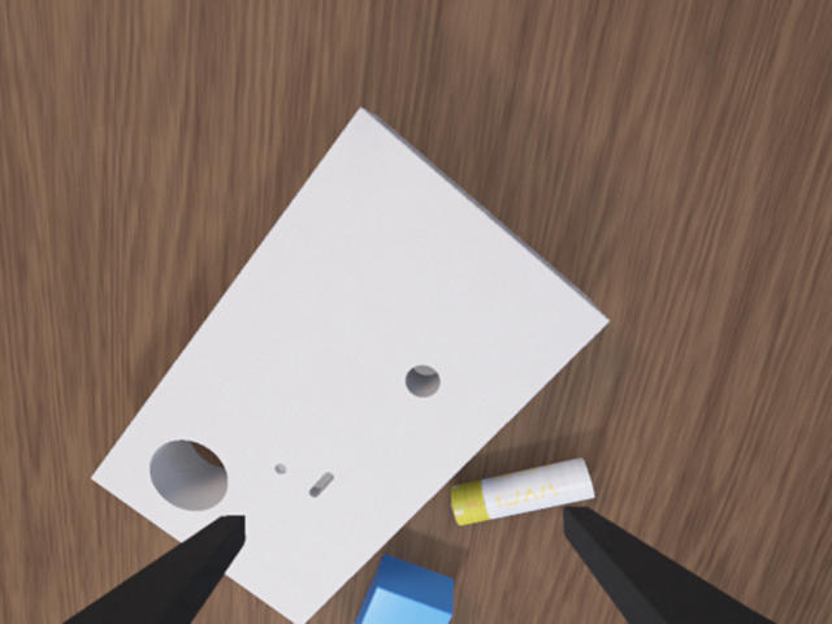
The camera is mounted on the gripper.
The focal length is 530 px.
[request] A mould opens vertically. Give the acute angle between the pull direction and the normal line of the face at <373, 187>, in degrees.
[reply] 0 degrees
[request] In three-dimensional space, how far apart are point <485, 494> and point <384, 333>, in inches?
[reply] 3.8 in
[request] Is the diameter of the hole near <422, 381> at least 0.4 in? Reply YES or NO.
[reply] YES
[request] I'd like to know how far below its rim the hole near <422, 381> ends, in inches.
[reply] 0.9 in
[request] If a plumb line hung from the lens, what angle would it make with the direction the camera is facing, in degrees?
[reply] 17 degrees
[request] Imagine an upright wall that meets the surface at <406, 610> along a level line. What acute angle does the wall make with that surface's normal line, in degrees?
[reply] 0 degrees
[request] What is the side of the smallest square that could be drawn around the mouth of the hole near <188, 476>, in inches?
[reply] 1.4 in
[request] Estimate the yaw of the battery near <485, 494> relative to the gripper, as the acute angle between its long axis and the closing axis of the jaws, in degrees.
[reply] 17 degrees
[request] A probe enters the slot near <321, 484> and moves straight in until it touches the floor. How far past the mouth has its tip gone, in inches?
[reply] 0.3 in
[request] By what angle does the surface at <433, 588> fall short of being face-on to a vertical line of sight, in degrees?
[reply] 90 degrees
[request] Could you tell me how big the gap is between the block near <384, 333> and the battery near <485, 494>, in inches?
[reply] 0.6 in
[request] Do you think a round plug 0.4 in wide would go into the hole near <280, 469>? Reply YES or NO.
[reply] NO
